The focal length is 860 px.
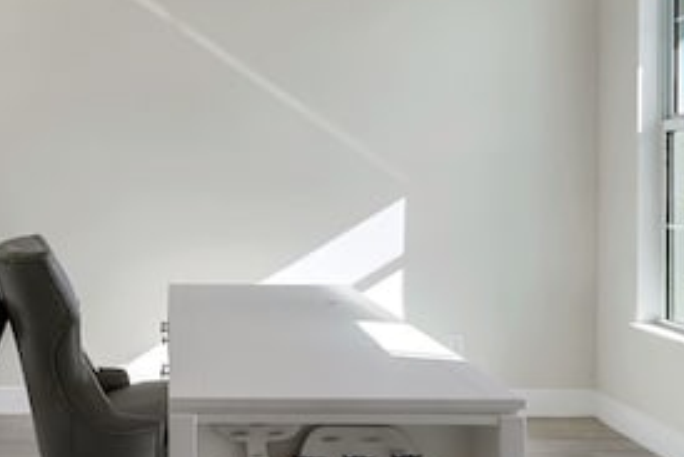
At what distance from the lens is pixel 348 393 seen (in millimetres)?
1560

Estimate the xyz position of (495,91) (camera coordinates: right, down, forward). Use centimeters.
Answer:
(74, -69, 453)

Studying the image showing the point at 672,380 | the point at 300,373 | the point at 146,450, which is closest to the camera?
the point at 300,373

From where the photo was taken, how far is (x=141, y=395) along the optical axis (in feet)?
8.96

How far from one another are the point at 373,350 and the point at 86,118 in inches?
105

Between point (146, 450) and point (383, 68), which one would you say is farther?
point (383, 68)

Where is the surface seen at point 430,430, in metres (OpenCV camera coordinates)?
(0.15, 0.37, 1.66)

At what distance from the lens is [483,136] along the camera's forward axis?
4.53 meters

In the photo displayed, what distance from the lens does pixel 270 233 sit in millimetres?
4341

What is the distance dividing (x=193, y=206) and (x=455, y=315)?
1423mm

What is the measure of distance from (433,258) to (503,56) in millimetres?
1069

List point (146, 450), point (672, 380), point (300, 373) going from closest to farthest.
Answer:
1. point (300, 373)
2. point (146, 450)
3. point (672, 380)

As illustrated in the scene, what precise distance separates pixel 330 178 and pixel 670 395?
5.73ft

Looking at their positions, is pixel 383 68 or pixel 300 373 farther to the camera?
pixel 383 68

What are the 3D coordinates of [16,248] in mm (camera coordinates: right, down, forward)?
(-907, 59, 2295)

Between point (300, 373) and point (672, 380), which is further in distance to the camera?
point (672, 380)

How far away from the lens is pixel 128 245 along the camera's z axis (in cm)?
421

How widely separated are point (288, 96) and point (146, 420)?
231 centimetres

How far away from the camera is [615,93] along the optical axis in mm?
4453

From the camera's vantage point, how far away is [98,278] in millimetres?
4176

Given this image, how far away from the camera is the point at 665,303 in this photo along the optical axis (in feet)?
14.2

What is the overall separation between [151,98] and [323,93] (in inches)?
34.0

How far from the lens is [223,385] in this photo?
5.14ft
